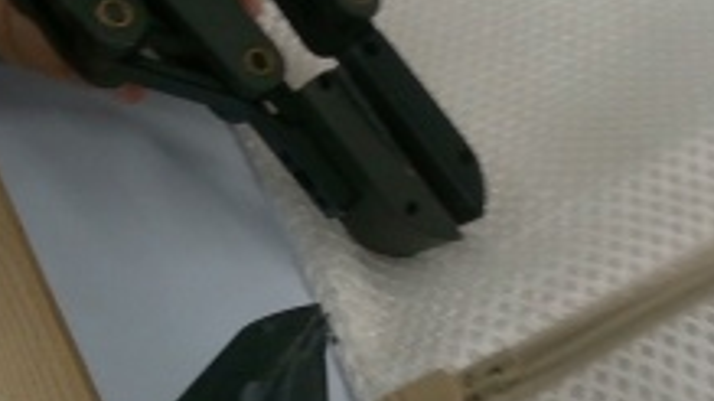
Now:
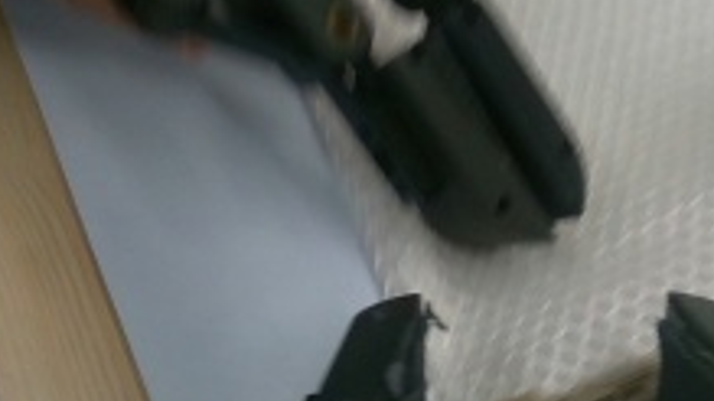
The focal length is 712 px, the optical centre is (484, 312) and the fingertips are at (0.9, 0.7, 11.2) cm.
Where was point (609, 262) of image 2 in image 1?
[512, 253]
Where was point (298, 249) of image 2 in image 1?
[237, 268]
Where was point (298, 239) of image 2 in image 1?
[236, 260]
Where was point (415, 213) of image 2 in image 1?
[339, 227]
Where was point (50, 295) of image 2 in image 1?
[10, 335]
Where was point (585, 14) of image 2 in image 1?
[490, 48]
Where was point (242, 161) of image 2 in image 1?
[183, 197]
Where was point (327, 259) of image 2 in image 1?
[263, 274]
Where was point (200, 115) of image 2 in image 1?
[143, 159]
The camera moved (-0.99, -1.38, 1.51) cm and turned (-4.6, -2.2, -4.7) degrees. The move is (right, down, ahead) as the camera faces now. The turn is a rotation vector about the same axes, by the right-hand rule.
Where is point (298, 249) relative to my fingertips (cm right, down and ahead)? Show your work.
Match in image 1: (237, 268)
Lens distortion: small
With the camera's turn undone = (237, 268) rotated by (4.6, 2.2, 4.7) degrees = (272, 192)
Disparity in y = 192 - 249 = -57 px
Pixels from centre = 192 - 312 = -120 px
Depth = (focal length × move down - pixels from centre × move ahead) / disparity = (712 × (-1.38) - (-120) × 1.51) / (-57) = (-982.56 - (-181.2)) / (-57) = -801.36 / (-57) = 14.1 cm
Right of the camera = (x - centre x) × depth / focal length = (298 - 484) × 14.1 / 712 = -3.7 cm
Down from the camera = (y - centre y) × depth / focal length = (249 - 312) × 14.1 / 712 = -1.2 cm
Offset = (right, down, depth) - fingertips = (-3.7, -1.2, 14.1) - (0.9, 0.7, 11.2) = (-4.6, -1.9, 2.9) cm
Between the fingers? no
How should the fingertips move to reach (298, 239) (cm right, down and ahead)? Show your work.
Match in image 1: (236, 260)
Lens distortion: small
With the camera's turn undone = (236, 260) rotated by (4.6, 2.2, 4.7) degrees = (271, 184)
Disparity in y = 184 - 239 = -55 px
Pixels from centre = 184 - 312 = -128 px
Depth = (focal length × move down - pixels from centre × move ahead) / disparity = (712 × (-1.38) - (-128) × 1.51) / (-55) = (-982.56 - (-193.28)) / (-55) = -789.28 / (-55) = 14.4 cm
Right of the camera = (x - centre x) × depth / focal length = (298 - 484) × 14.4 / 712 = -3.8 cm
Down from the camera = (y - centre y) × depth / focal length = (239 - 312) × 14.4 / 712 = -1.5 cm
Offset = (right, down, depth) - fingertips = (-3.8, -1.5, 14.4) - (0.9, 0.7, 11.2) = (-4.7, -2.2, 3.2) cm
Between the fingers? no
